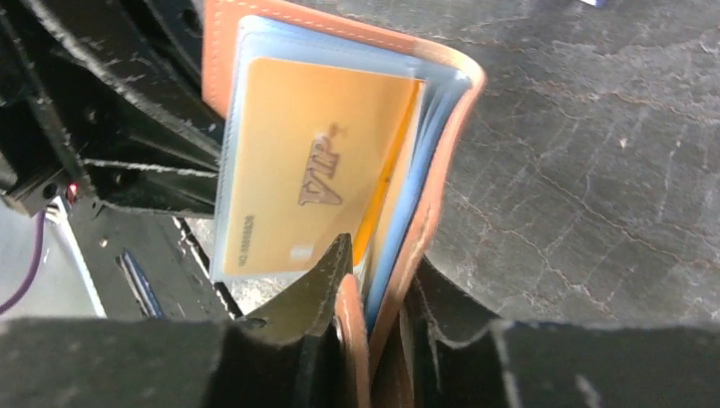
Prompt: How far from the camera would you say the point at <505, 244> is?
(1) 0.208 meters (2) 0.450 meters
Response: 1

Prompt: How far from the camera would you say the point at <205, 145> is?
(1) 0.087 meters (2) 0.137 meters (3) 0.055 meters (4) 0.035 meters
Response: 2

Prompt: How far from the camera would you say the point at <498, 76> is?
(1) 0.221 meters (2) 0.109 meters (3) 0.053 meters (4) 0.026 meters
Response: 1

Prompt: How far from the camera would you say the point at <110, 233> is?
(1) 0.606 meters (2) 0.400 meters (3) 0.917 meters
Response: 2

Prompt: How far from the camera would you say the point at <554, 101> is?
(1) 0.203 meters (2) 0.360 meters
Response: 1

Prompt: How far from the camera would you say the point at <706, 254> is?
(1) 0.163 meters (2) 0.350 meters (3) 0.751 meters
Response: 1

